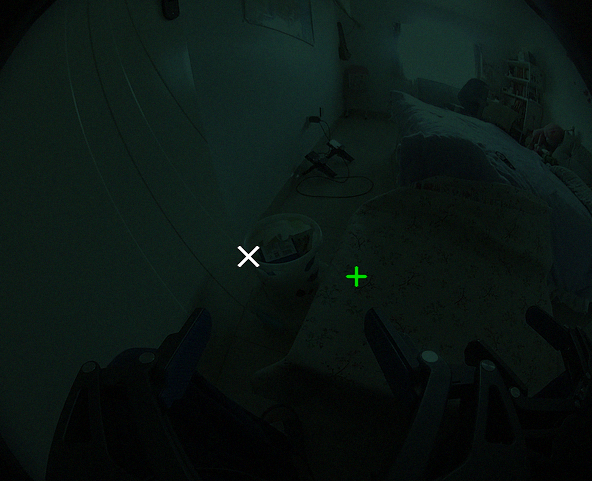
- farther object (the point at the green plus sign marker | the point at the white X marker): the point at the white X marker
